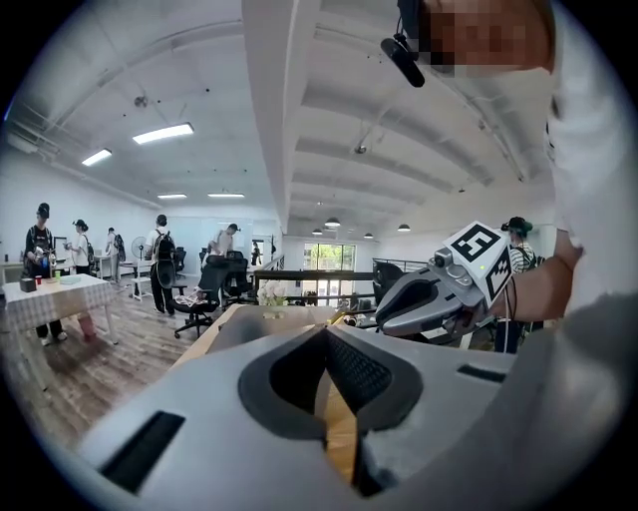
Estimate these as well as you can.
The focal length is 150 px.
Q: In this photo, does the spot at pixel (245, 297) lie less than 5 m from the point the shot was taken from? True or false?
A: True
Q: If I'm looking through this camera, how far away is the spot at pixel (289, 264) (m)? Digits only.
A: 5.46
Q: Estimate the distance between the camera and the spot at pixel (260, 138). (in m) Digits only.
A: 1.05
